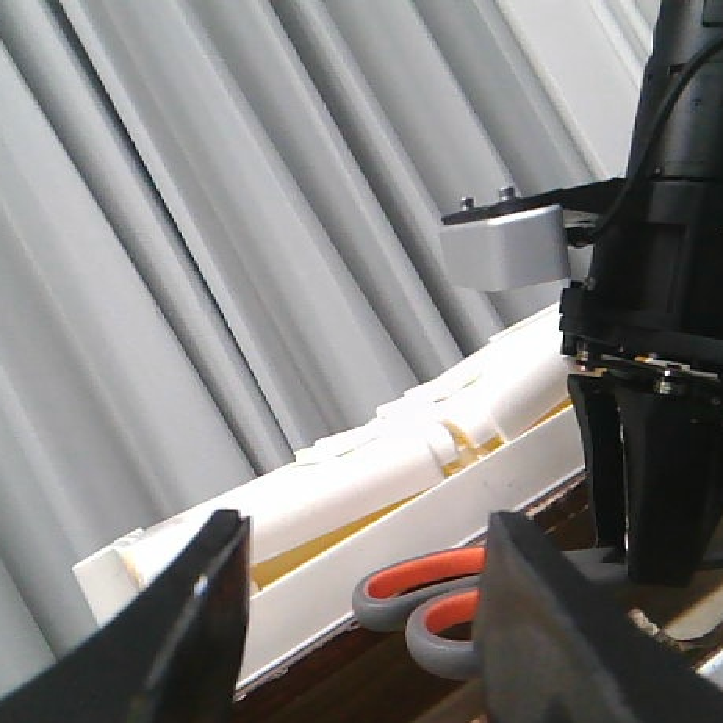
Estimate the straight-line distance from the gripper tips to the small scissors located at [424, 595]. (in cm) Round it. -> About 17 cm.
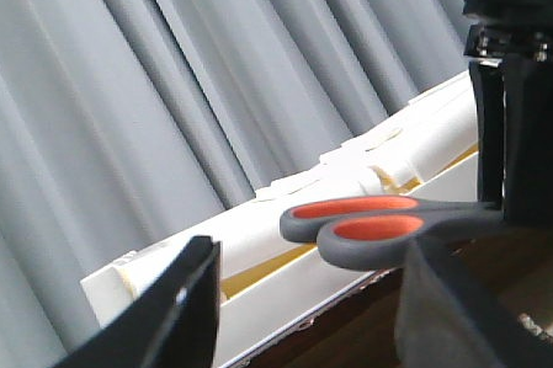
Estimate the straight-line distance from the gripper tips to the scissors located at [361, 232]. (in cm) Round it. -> About 11 cm.
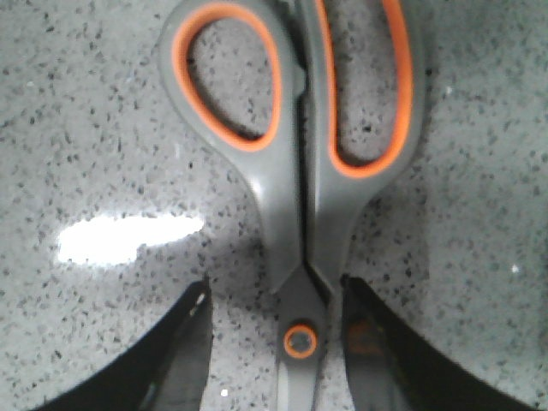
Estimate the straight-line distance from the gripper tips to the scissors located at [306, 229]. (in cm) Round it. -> About 3 cm.
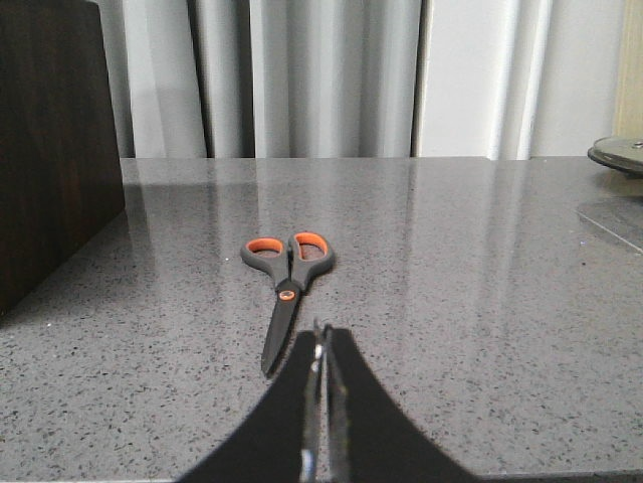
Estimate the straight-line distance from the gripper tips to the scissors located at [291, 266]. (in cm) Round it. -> About 29 cm.
